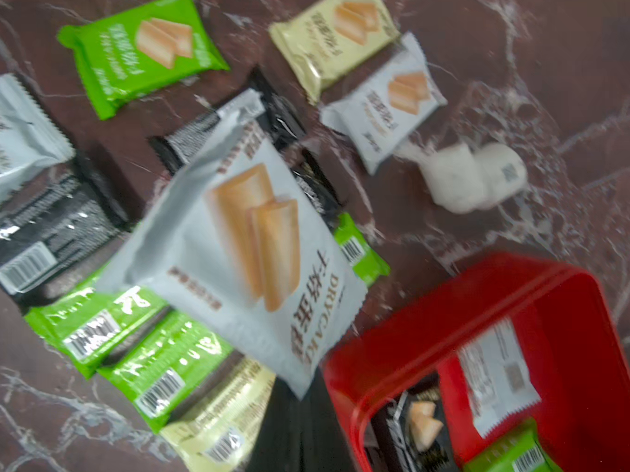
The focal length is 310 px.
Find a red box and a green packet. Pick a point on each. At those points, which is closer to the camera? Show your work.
Red box: at (587, 414), depth ≈ 25.2 cm
Green packet: at (147, 46), depth ≈ 18.7 cm
Comparison: 18.7 < 25.2
Closer: green packet
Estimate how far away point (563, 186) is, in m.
0.269
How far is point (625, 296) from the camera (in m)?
0.285
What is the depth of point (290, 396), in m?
0.078
